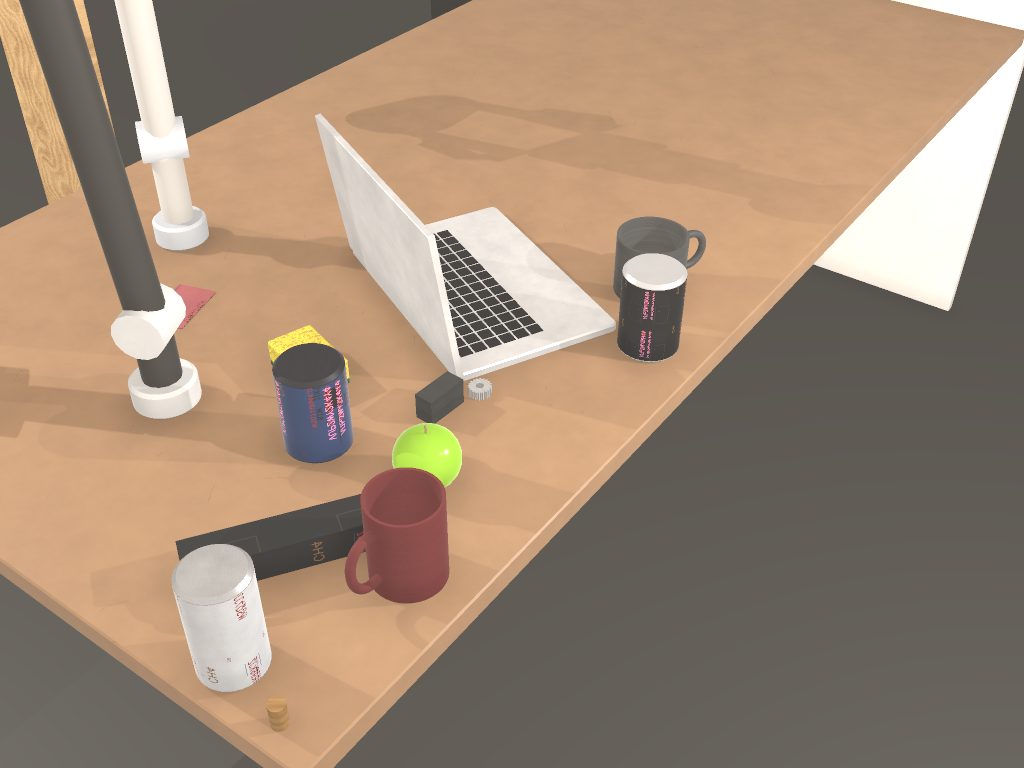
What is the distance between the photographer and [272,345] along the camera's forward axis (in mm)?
1313

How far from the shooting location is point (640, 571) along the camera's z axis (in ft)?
6.36

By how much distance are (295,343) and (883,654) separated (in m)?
1.08

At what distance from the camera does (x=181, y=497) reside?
3.824 feet

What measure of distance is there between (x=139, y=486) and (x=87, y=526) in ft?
0.22

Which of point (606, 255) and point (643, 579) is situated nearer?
point (606, 255)

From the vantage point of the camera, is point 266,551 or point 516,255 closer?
point 266,551

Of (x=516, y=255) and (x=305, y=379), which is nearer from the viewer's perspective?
(x=305, y=379)

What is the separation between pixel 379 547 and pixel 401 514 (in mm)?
73

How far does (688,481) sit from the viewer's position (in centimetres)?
211.1

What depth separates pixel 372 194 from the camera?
1.30 m

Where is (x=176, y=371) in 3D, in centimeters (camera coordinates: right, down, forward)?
(-36.9, -1.4, 125.1)

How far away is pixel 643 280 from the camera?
1282 mm

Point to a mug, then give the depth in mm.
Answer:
(402, 549), 1012 mm

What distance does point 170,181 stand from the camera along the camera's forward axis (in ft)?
4.85

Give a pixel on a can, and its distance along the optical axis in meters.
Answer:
[313,402], 1.149 meters

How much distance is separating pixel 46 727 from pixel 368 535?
96.9cm

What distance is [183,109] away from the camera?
3.32 meters

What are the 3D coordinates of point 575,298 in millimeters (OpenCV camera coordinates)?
(80, -107, 1426)
